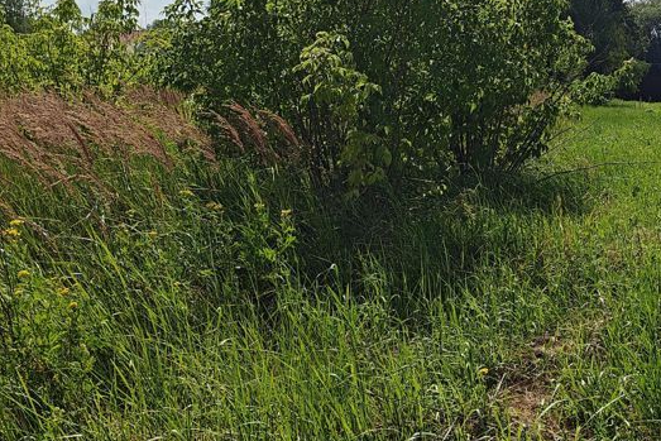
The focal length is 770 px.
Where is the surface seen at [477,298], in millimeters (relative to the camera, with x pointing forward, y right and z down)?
(4454, 853, 455)

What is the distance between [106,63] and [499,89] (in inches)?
232

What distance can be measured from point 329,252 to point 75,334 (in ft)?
6.54

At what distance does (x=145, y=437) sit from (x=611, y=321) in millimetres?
2283

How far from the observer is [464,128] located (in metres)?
7.00

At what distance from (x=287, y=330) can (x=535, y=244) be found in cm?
196

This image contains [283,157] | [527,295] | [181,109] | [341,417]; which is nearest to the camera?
[341,417]

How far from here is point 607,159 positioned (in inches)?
379

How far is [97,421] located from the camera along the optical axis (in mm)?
3302

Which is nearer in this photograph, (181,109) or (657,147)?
(181,109)

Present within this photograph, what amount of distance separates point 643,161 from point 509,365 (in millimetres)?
6763

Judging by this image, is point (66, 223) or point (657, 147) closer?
point (66, 223)

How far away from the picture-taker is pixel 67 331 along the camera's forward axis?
3.60m

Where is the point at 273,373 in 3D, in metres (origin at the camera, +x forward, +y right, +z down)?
(3.63, -0.25, 0.69)

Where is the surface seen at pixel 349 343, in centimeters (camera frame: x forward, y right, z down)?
(390, 10, 60)

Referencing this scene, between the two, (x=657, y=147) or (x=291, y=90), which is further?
(x=657, y=147)

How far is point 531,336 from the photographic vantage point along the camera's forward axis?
13.0 feet

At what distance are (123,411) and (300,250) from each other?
6.59 feet

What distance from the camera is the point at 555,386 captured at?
11.1ft

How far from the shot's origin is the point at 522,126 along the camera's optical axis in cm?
715

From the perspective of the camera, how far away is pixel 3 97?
895cm

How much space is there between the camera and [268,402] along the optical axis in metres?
3.30

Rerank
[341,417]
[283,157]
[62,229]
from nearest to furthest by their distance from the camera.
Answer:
[341,417] → [62,229] → [283,157]
